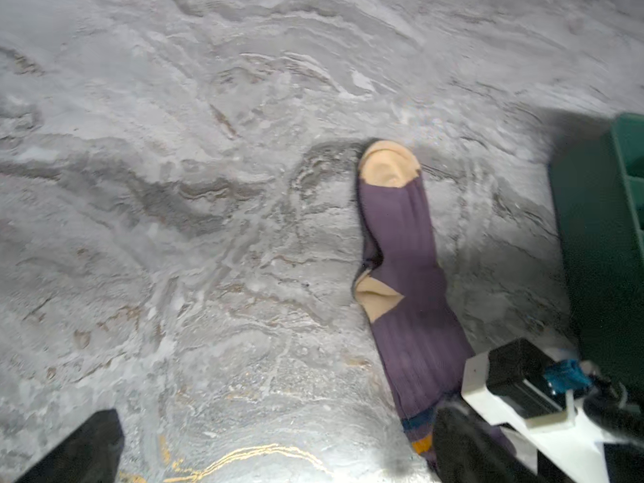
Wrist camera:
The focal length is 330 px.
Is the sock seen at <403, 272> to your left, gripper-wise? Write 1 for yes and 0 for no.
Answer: 0
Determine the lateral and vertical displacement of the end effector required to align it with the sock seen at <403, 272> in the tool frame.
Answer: right: 13.4 cm, down: 9.4 cm
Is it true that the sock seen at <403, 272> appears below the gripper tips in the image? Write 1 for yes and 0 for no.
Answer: 0
